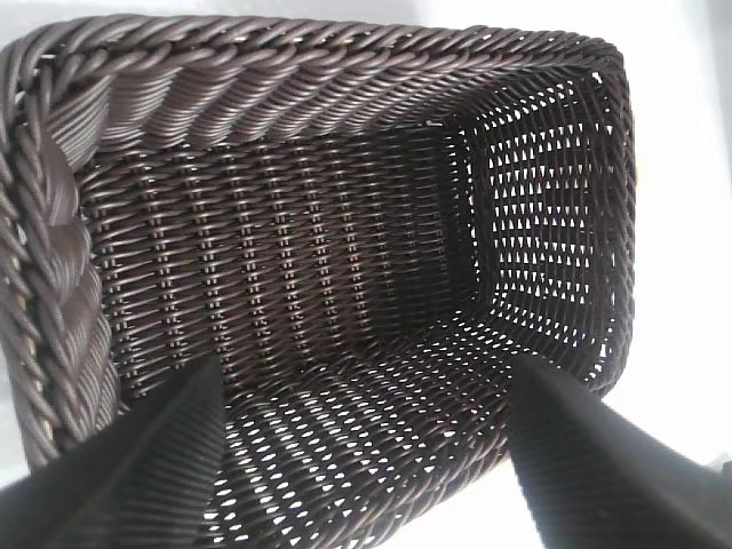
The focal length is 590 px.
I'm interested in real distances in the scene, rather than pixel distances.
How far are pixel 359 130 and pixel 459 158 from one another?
74 mm

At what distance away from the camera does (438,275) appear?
348 millimetres

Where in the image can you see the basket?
[342, 263]

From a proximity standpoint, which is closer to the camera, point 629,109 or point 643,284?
point 629,109

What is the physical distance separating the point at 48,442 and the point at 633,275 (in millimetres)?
275

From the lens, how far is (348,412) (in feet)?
0.899

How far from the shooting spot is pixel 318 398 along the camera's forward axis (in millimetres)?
283

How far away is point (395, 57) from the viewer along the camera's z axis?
213mm

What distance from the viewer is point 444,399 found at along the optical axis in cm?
28.5

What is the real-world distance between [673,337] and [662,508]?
0.512 meters

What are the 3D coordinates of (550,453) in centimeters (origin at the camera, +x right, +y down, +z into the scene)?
(3.2, 3.5, 10.6)

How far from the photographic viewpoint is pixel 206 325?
10.51 inches

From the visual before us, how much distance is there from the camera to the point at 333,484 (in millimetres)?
234

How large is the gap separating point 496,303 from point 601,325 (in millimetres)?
65

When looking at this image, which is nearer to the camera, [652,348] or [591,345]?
[591,345]

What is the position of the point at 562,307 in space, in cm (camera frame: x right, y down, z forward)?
(10.7, 2.7, 33.5)

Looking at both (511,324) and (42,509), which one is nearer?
(42,509)

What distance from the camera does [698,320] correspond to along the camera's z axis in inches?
21.86
